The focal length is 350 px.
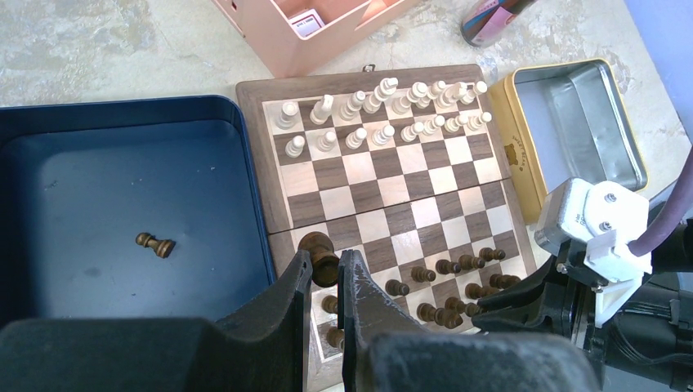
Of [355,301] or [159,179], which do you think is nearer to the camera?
[355,301]

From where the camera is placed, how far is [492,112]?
0.42 m

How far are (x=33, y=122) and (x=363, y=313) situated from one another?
31.6 cm

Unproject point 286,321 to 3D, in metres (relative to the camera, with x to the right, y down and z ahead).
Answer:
(-0.014, 0.027, 0.076)

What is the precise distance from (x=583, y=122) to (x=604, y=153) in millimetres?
52

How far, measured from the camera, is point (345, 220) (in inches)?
13.12

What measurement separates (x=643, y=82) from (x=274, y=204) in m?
0.64

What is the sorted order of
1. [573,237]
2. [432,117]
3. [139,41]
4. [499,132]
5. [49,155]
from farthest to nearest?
[499,132] > [432,117] > [139,41] > [49,155] > [573,237]

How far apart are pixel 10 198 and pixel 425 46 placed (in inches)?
16.94

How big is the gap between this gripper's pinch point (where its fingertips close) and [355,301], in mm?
59

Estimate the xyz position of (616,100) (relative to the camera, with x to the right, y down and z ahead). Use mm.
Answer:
(351, -132, 461)

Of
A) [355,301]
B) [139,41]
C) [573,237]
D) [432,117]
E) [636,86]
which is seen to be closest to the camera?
[355,301]

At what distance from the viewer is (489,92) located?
1.389 ft

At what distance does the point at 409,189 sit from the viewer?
1.189ft

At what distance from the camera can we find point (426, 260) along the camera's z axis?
357mm

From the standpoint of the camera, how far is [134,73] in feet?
1.03

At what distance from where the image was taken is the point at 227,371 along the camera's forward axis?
0.05 meters

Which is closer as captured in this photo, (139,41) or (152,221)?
(152,221)

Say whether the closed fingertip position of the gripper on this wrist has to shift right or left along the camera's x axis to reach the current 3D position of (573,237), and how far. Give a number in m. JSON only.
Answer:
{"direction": "right", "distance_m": 0.120}

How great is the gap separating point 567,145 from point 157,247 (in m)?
0.52

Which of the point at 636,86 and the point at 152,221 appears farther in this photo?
the point at 636,86

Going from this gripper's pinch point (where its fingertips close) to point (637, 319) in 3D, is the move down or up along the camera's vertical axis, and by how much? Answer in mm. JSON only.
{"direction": "down", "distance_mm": 48}

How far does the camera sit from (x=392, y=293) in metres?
0.33

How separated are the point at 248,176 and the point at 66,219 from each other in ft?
0.48

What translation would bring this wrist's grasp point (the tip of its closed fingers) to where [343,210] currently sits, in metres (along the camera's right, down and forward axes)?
(0.000, -0.015, 0.186)

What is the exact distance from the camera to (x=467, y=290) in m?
0.36

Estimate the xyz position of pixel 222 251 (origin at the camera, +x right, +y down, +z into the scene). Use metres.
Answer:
(-0.115, 0.047, 0.313)
